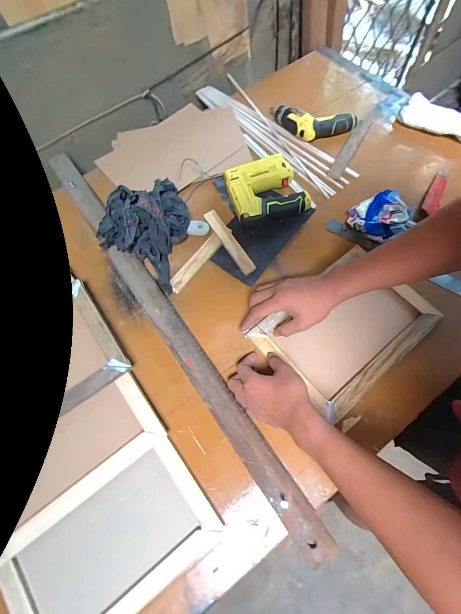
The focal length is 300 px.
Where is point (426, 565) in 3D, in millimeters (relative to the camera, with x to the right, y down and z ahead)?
(163, 215, 253)

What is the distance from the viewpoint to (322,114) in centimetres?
78.3

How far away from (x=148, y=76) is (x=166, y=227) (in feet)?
1.423

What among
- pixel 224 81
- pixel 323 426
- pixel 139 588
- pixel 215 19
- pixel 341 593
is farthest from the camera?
pixel 341 593

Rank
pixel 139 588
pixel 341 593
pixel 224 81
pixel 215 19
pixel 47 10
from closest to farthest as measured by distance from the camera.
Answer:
pixel 139 588 → pixel 47 10 → pixel 215 19 → pixel 224 81 → pixel 341 593

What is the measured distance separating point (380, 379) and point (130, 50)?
865 millimetres

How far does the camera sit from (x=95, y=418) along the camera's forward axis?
498mm

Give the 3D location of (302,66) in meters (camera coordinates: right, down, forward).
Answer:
(0.197, -0.661, 0.833)

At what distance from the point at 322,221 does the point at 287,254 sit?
0.372 feet

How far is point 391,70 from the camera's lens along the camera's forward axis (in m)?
1.596

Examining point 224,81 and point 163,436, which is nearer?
point 163,436

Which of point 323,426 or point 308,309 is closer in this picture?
point 323,426

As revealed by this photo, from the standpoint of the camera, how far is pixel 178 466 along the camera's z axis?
19.03 inches

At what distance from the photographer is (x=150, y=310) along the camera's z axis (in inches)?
22.66

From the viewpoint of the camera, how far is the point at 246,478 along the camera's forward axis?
1.585ft

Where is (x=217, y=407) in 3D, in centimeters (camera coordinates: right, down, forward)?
(-2.2, 16.7, 50.6)

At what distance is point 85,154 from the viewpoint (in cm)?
75.5

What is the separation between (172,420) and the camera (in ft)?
1.673

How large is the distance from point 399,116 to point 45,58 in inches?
31.48

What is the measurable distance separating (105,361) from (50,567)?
1.000ft

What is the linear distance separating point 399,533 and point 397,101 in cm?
93.3

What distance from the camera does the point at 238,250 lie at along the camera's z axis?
61.6 centimetres

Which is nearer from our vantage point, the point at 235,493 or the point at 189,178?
the point at 235,493
